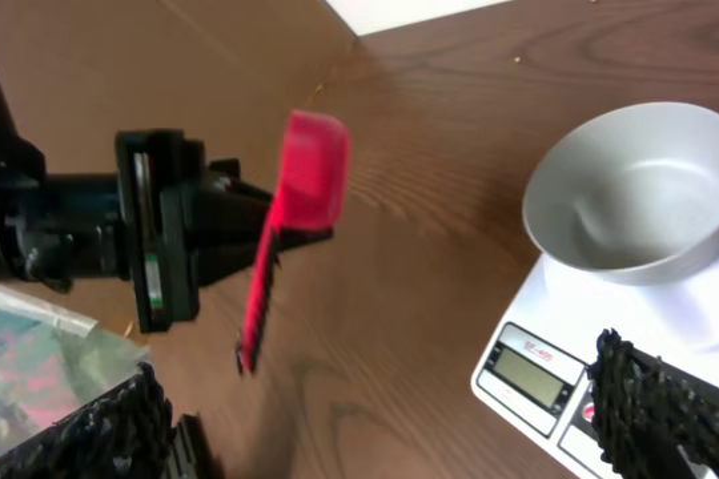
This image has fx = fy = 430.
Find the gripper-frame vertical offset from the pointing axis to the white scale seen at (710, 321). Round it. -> down 7 centimetres
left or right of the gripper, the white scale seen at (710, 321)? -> right
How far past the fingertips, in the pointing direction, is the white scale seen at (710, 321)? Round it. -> approximately 12 centimetres
